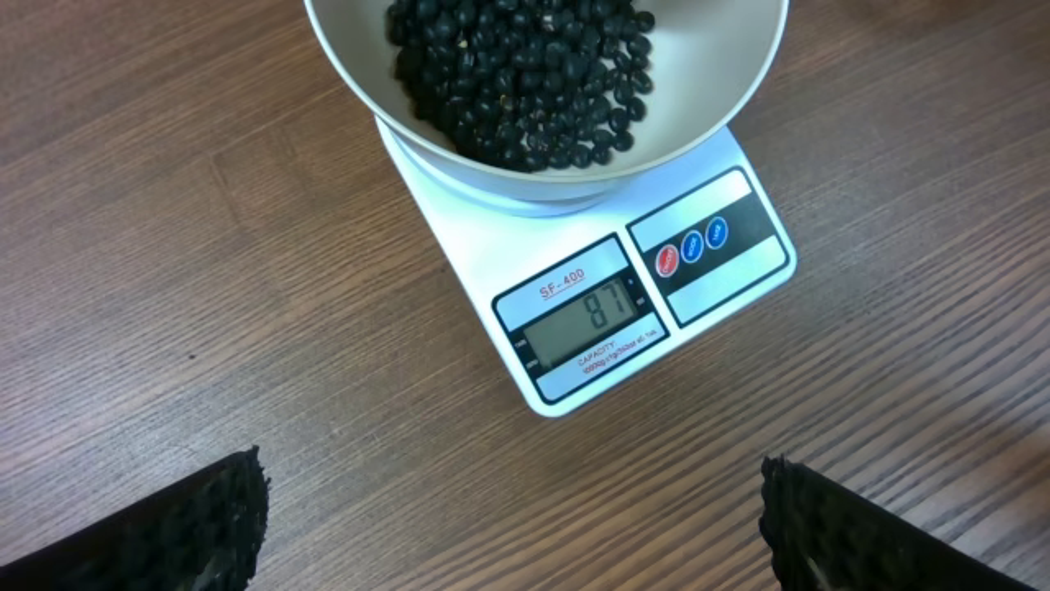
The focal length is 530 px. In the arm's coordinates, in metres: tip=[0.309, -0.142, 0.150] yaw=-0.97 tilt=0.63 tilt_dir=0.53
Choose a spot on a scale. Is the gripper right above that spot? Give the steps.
Scale: pixel (639, 312)
Going straight down, the gripper lands at: (505, 424)
Gap right in the image ~ 0.061 m
Gap up in the image ~ 0.053 m
Image right, in the arm's axes = (cos(yaw), sin(yaw)) = (cos(-0.97), sin(-0.97)) = (0.565, -0.825)
Image up, in the arm's axes = (-sin(yaw), cos(yaw)) = (0.825, 0.565)
Move = gap right * image right + gap up * image up = 0.061 * (0.565, -0.825) + 0.053 * (0.825, 0.565) = (0.078, -0.020) m
Goal = tip + move = (0.309, -0.142) + (0.078, -0.020) = (0.387, -0.162) m
Length of the move = sqrt(0.078**2 + (-0.020)**2) = 0.081 m
Lined up (within 0.02 m)? 0.081 >= 0.02, so no
